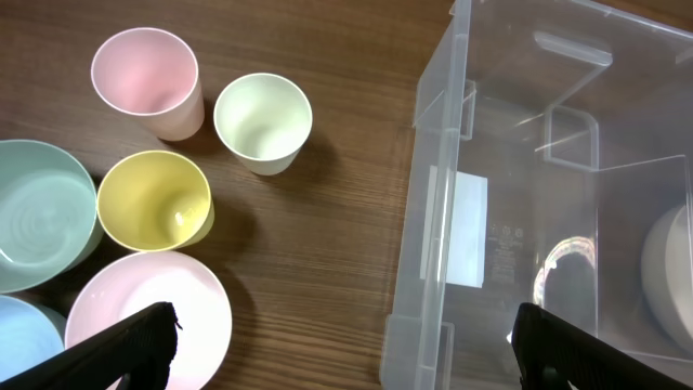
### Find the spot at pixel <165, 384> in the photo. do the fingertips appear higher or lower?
higher

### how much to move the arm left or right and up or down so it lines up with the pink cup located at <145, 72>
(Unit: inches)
7.2 to the left, then 1.3 up

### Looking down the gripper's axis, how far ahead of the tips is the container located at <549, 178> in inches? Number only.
12.3

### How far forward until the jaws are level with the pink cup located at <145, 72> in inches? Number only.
10.4

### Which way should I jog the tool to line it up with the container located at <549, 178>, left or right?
right

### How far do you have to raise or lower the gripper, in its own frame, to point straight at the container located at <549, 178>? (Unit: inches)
3.6 down

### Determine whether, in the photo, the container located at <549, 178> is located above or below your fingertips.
above

